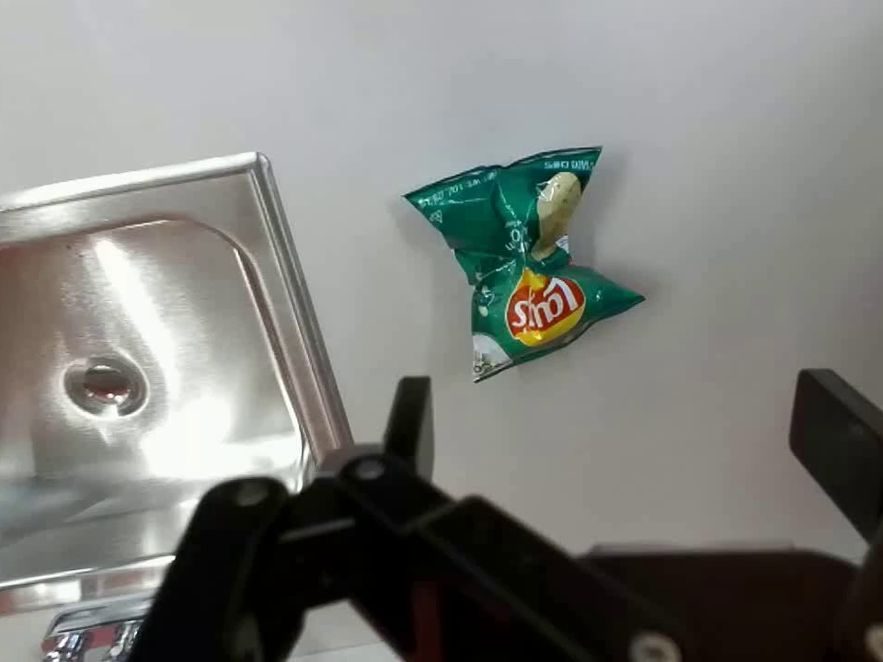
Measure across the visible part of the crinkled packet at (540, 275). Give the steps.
Actual size ≈ 12.0 cm
Edges: (500, 166), (566, 343)
Apparent size = √((566 − 500)² + (343 − 166)²) = 189 px
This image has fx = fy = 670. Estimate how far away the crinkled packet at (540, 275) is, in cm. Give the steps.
Depth = focal length × actual size ÷ apparent size = 670 × 12.0 ÷ 189 = 42.5 cm
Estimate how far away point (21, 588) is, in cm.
60.0
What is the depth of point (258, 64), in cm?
40.8
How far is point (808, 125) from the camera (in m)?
0.452
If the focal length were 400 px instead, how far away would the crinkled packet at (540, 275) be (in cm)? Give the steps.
Depth = focal length × actual size ÷ apparent size = 400 × 12.0 ÷ 189 = 25.4 cm
